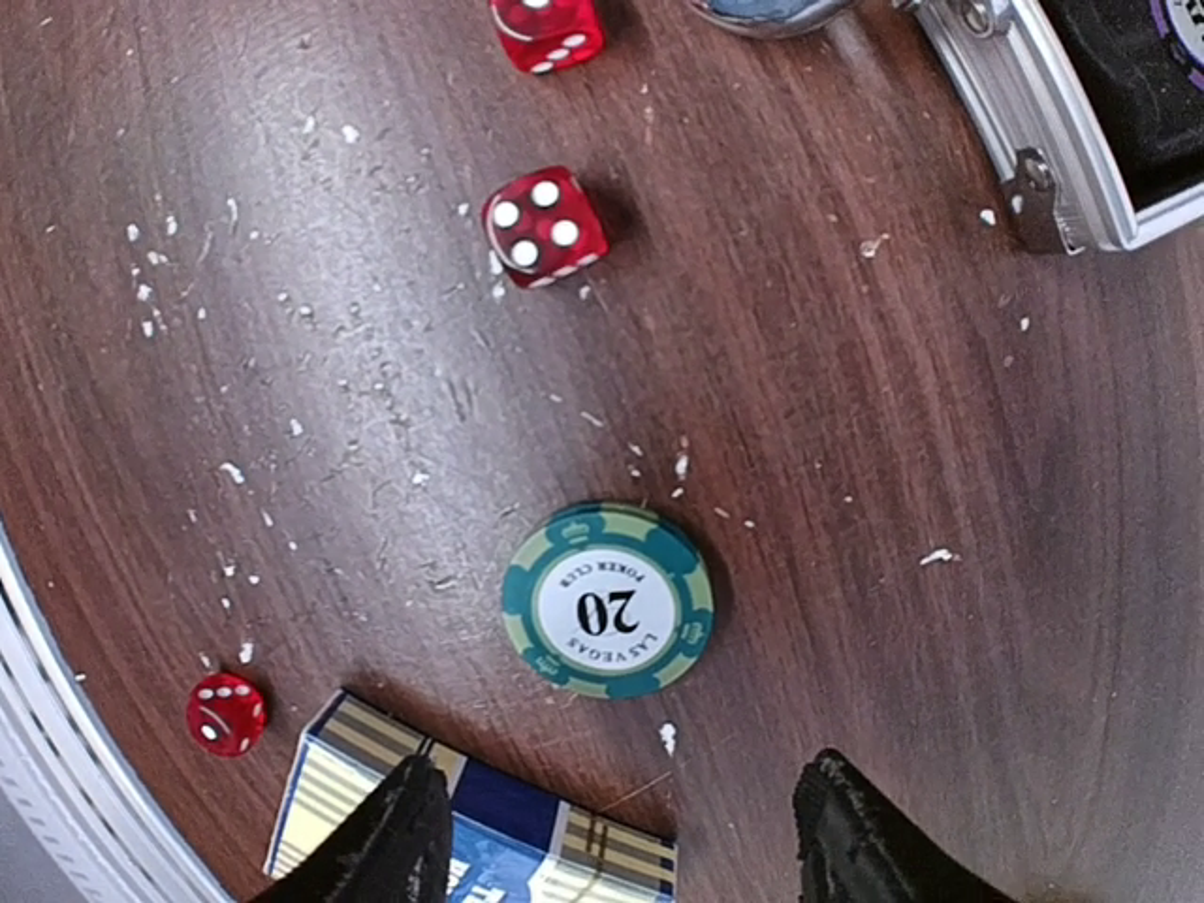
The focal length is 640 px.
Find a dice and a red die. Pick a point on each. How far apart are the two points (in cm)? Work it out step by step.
Dice: pixel (546, 36), depth: about 8.6 cm
Red die: pixel (546, 234), depth: about 9.3 cm
Offset across the image: about 3.2 cm
Depth offset = 9.3 - 8.6 = 0.7 cm
Total distance = sqrt(offset across the image^2 + depth offset^2) = sqrt(3.2^2 + 0.7^2) = 3.3 cm
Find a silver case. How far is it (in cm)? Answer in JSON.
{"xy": [1009, 66], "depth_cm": 7.3}
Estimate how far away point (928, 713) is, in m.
0.124
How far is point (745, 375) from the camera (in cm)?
11.1
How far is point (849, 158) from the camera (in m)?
0.100
